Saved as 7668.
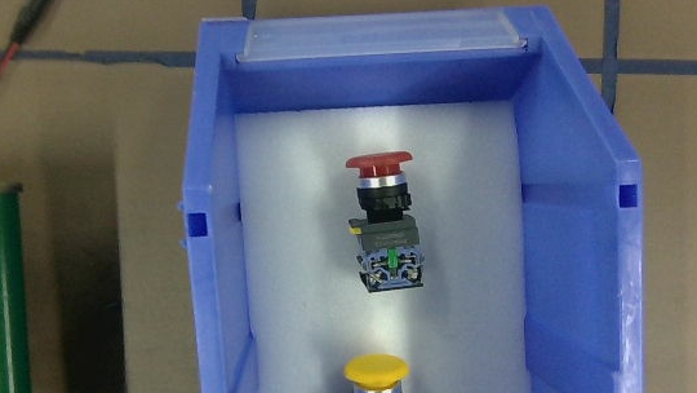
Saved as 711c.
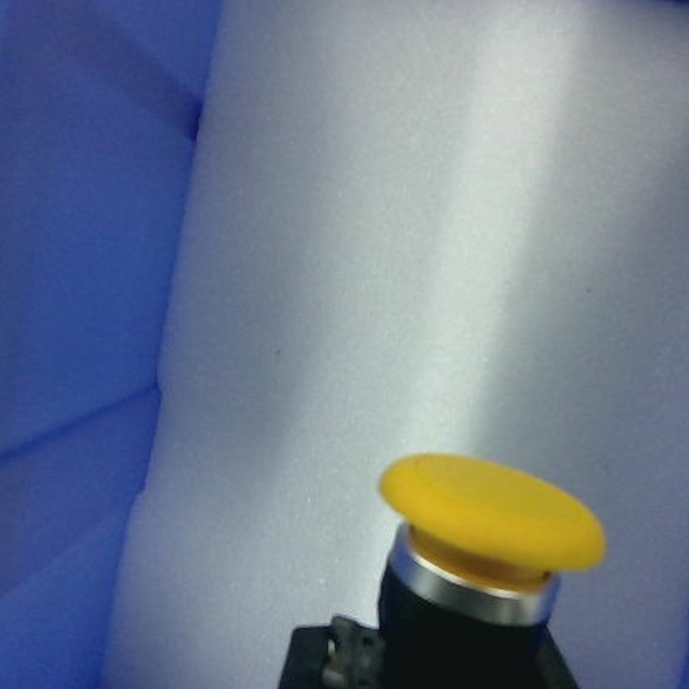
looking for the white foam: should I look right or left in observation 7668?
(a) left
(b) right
(b)
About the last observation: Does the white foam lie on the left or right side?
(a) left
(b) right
(b)
